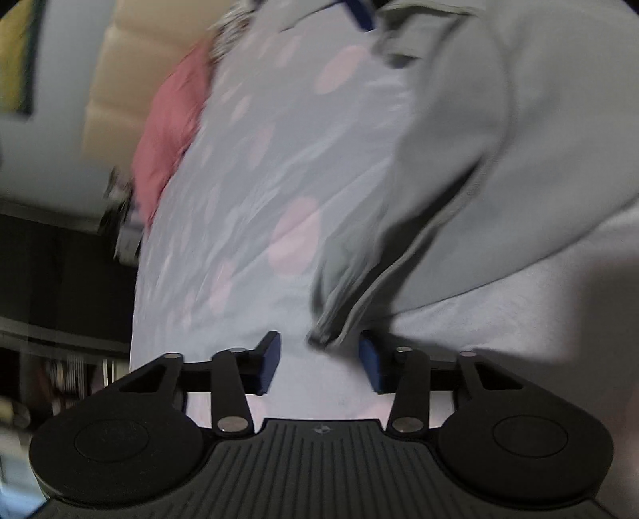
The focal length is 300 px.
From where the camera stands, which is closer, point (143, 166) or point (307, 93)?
point (307, 93)

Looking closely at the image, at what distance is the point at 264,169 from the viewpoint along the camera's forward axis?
287 millimetres

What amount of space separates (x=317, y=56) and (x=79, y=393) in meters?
2.561

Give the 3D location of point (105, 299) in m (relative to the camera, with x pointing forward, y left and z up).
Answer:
(1.840, 1.644, -0.240)

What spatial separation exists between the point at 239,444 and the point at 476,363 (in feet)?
0.246

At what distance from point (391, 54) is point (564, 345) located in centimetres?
21.0

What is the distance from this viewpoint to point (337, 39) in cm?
24.0

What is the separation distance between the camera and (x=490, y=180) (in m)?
0.100

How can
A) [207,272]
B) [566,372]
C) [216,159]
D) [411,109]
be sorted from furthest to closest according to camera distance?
[216,159] > [207,272] > [411,109] > [566,372]

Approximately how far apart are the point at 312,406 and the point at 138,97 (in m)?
1.489

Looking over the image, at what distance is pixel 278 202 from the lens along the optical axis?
0.814 ft

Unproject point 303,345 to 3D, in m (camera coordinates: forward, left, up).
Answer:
(0.182, 0.011, -0.048)

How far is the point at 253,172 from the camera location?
311 millimetres

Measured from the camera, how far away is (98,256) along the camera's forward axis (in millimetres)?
1890

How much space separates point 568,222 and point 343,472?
0.355ft

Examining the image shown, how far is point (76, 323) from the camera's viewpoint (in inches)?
64.38

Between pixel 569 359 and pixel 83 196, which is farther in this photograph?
pixel 83 196

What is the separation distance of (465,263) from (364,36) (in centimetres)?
22.7

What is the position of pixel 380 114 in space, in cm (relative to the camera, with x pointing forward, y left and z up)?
(17.3, -3.8, 9.9)

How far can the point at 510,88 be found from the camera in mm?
93

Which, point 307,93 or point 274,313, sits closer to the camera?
point 274,313

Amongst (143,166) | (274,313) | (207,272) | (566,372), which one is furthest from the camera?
(143,166)

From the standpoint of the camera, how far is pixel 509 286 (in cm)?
9.8
